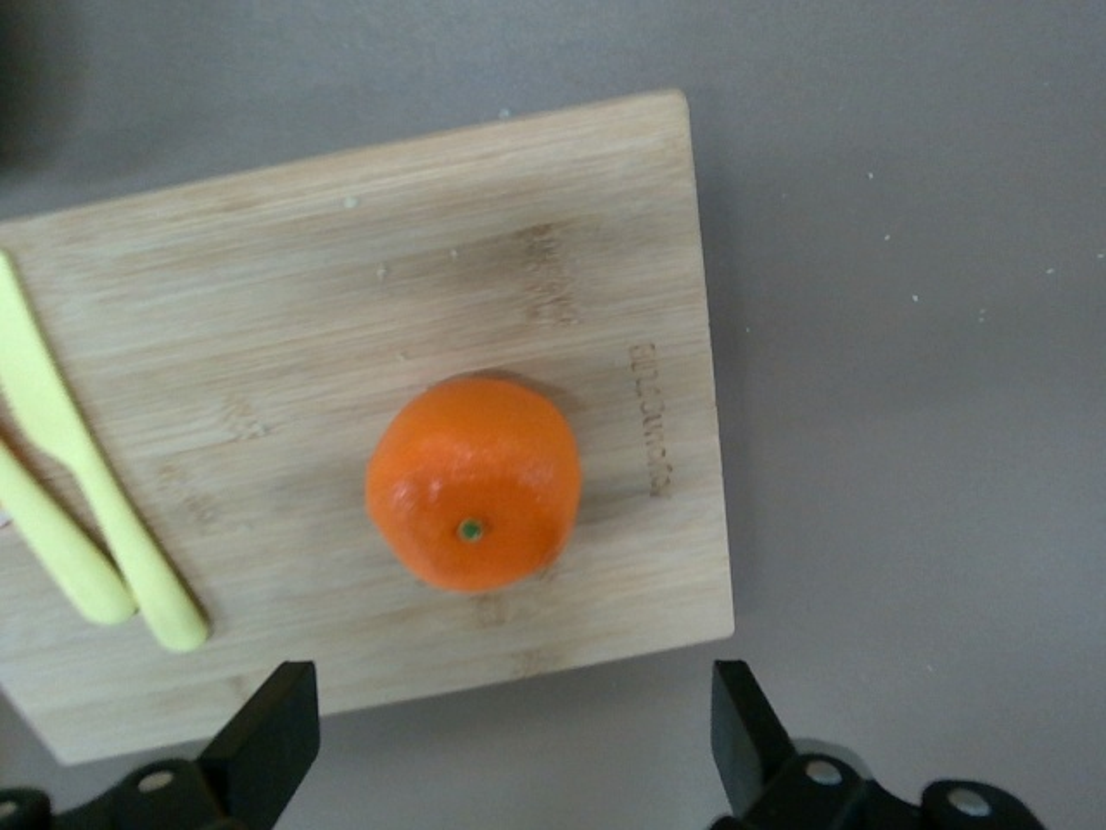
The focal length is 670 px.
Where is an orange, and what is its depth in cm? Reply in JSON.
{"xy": [474, 467], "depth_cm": 20.7}
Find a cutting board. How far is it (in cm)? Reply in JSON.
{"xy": [244, 324], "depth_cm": 23.6}
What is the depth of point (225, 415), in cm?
25.0
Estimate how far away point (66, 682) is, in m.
0.296
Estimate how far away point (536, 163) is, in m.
0.221
